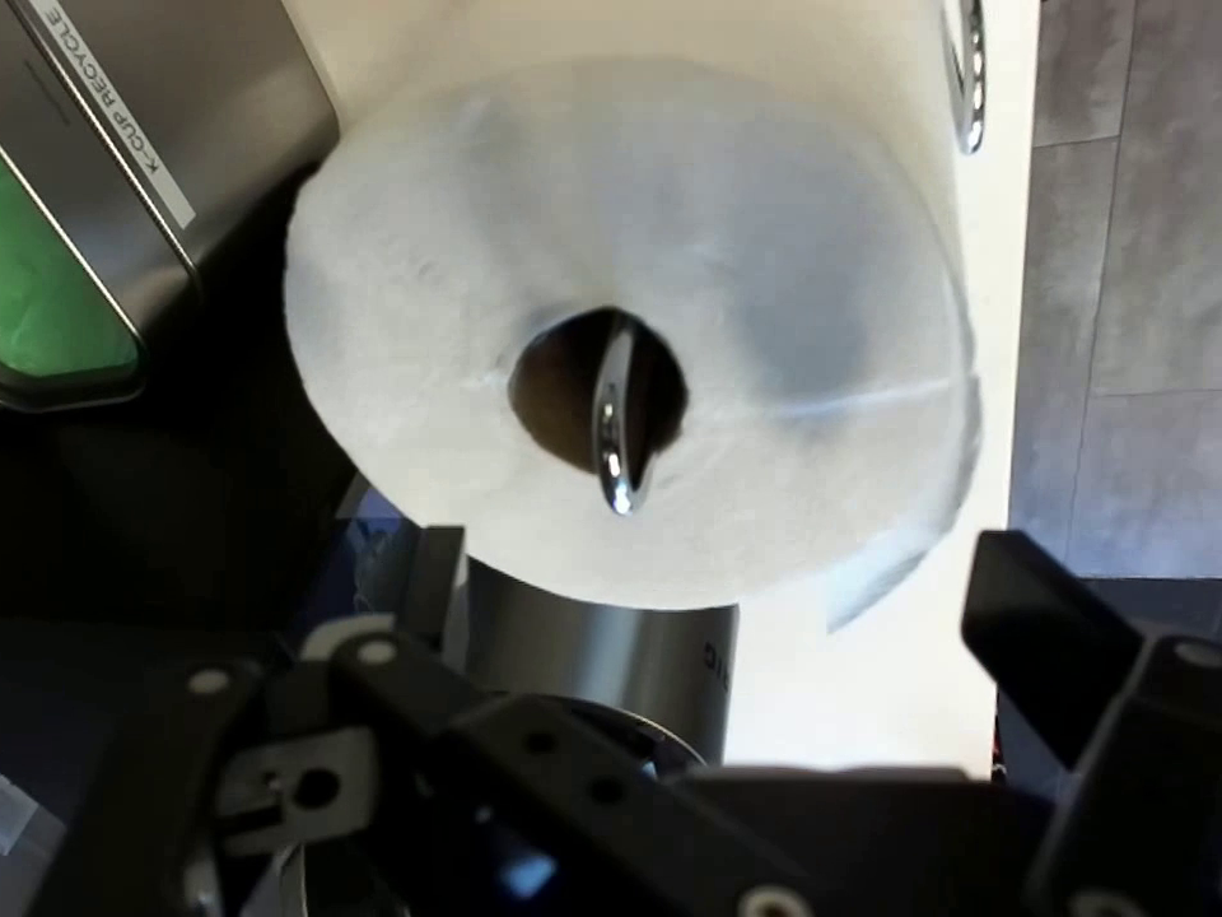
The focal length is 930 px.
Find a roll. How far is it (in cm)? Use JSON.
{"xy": [640, 186], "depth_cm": 16.4}
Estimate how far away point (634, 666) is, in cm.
36.4
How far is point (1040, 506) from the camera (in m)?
1.780
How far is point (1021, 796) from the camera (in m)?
0.094
